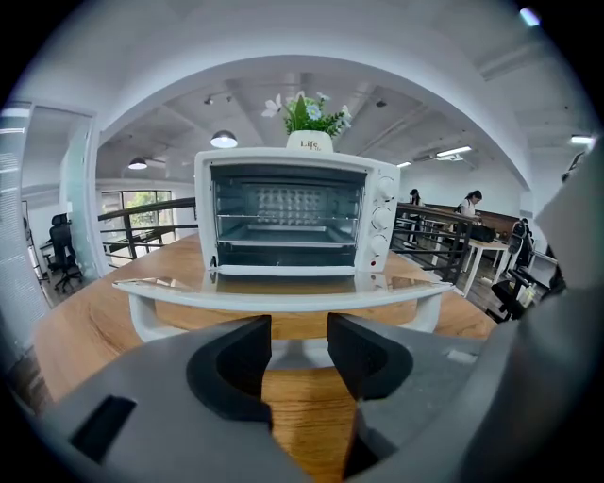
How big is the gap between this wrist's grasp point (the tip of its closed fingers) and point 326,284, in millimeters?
185

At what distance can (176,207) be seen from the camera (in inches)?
38.37

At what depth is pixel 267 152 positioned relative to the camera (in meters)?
0.23

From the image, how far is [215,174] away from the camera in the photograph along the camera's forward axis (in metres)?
0.25

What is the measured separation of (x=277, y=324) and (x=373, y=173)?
33.0cm

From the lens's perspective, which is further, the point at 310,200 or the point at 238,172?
the point at 310,200

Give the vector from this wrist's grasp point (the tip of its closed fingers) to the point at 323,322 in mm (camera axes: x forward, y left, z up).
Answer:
(94, -26, -73)

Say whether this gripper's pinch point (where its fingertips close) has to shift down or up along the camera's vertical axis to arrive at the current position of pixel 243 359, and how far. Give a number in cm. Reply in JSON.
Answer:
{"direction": "down", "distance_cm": 2.1}

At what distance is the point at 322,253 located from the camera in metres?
0.32

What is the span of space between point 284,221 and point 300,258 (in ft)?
0.76

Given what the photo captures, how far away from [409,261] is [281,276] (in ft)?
1.53

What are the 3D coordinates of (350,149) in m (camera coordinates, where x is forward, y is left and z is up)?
(4.776, -1.906, 3.566)

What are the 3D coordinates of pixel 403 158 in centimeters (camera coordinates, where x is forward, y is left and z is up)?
(457.5, -416.6, 341.8)

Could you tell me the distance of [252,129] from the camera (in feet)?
12.09

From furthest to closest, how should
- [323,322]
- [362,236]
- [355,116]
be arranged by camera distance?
[355,116], [362,236], [323,322]

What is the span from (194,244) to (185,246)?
41mm

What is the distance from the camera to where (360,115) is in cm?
295.5

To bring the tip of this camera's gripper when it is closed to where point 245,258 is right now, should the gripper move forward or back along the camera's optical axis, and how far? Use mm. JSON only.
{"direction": "forward", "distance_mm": 198}

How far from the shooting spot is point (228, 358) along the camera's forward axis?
0.06 meters

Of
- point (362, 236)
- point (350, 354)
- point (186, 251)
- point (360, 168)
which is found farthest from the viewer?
point (186, 251)

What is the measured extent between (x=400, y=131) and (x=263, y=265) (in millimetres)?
5465

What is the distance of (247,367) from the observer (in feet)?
0.24

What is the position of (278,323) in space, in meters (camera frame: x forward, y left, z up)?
(0.199, 0.034, -0.125)

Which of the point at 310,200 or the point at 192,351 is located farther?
the point at 310,200

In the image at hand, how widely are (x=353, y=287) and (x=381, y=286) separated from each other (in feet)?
0.22

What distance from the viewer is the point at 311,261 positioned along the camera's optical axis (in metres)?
0.32

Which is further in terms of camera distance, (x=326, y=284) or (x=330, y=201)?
(x=330, y=201)
